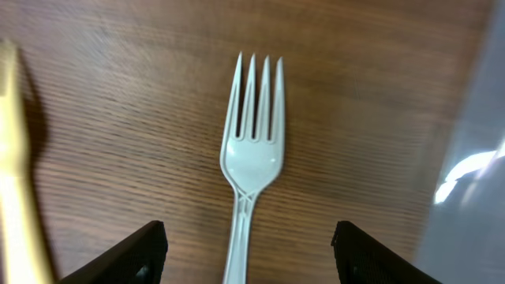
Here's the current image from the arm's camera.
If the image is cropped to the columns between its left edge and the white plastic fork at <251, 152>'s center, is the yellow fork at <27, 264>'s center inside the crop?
yes
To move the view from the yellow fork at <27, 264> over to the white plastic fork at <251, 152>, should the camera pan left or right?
right
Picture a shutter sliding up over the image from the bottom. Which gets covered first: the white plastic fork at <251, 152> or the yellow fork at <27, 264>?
the yellow fork
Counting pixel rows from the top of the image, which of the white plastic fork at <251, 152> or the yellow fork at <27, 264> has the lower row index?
the white plastic fork
